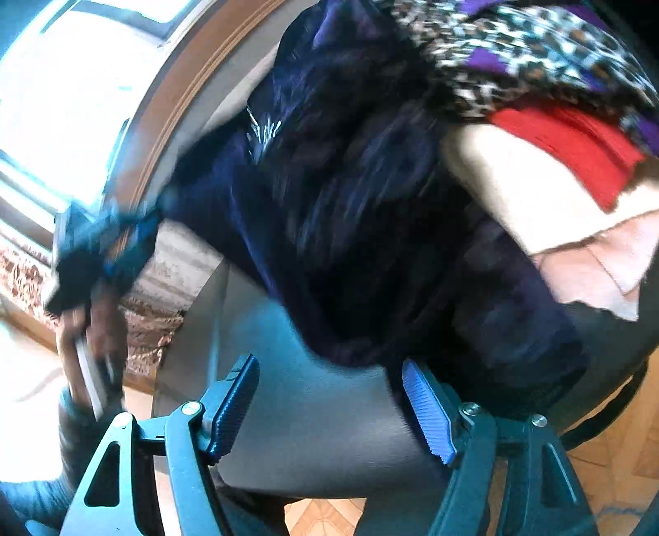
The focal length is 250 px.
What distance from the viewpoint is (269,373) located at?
0.302m

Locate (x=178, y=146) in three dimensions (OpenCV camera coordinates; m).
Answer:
(-0.331, -0.305, 0.426)

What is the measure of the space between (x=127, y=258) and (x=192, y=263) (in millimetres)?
601

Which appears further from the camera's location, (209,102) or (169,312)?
(169,312)

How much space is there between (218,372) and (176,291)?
0.505 meters

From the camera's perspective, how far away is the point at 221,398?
0.254 ft

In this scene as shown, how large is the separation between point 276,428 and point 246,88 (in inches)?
22.23

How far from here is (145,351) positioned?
2.660 ft

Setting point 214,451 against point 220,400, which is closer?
point 214,451

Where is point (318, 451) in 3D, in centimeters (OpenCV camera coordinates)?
(-0.9, 15.5, 19.5)

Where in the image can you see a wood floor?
(610, 461)

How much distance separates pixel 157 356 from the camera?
0.856 m

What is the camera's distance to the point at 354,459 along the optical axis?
0.168m

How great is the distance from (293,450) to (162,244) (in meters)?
0.688

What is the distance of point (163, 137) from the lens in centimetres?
39.7

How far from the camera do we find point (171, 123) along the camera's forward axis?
378 mm

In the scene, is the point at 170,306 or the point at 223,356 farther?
the point at 170,306

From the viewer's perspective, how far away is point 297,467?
20.1 cm
